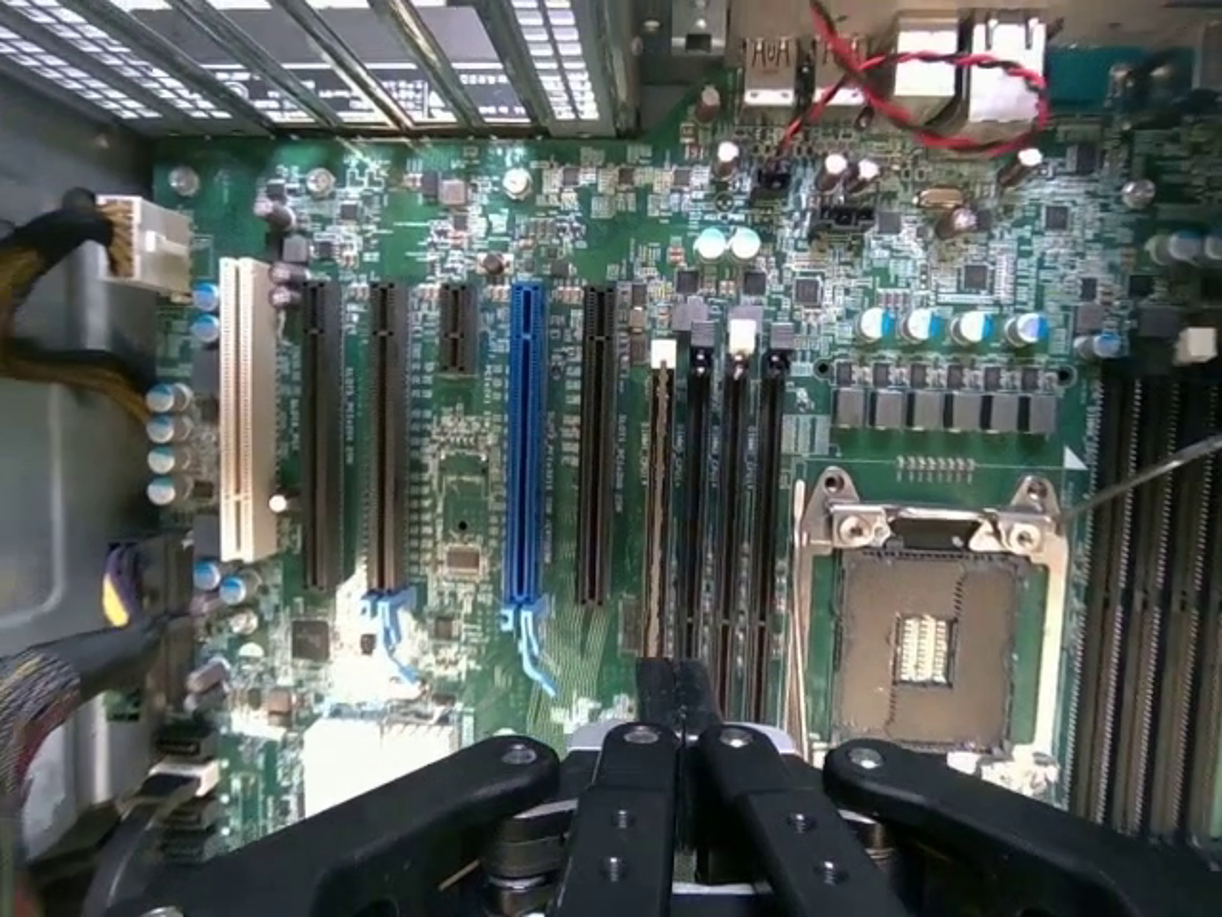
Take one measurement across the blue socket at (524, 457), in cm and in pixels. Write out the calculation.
Actual size: about 9.0 cm
Opposite edges: (521, 604), (529, 282)
Size in pixels = sqrt((529 - 521)^2 + (604 - 282)^2) = 322 px
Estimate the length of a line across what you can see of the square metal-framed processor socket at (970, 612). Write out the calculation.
Actual size: about 6.6 cm
Opposite edges: (834, 608), (1064, 616)
Size in pixels = sqrt((1064 - 834)^2 + (616 - 608)^2) = 230 px
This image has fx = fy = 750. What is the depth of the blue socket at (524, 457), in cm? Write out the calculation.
Depth = focal length * actual size / size in pixels = 750 * 9.0 / 322 = 21.0 cm
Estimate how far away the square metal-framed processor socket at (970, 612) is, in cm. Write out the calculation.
Depth = focal length * actual size / size in pixels = 750 * 6.6 / 230 = 21.5 cm
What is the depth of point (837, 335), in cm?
21.1
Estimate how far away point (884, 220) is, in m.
0.207
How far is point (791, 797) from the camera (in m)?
0.091
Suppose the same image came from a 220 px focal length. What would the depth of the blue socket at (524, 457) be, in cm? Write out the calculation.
Depth = focal length * actual size / size in pixels = 220 * 9.0 / 322 = 6.1 cm
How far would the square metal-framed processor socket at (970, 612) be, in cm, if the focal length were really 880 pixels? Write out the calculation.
Depth = focal length * actual size / size in pixels = 880 * 6.6 / 230 = 25.3 cm
